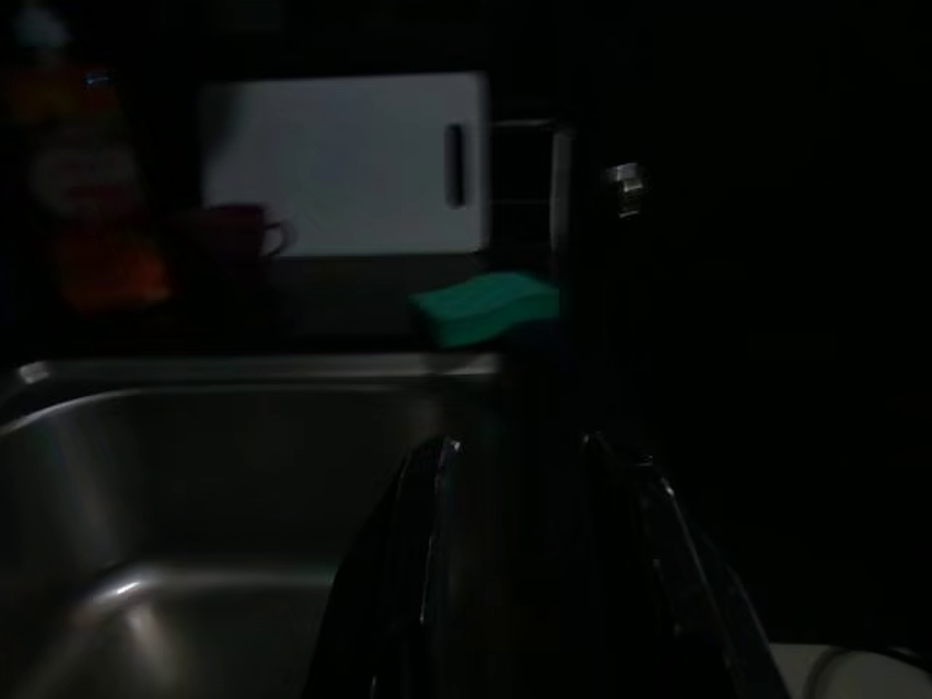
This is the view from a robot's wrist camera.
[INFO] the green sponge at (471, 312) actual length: 99 millimetres
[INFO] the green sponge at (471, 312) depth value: 443 millimetres
